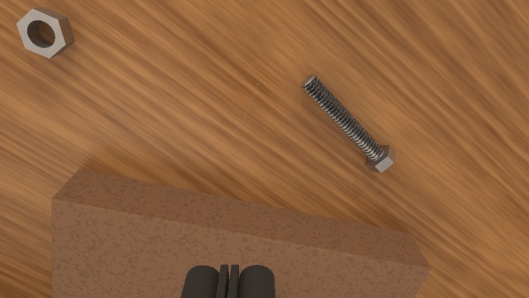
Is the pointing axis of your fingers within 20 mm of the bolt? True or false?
False
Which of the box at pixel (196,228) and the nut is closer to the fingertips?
The box sits closer.
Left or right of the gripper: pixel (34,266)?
Left, as far as I can tell.
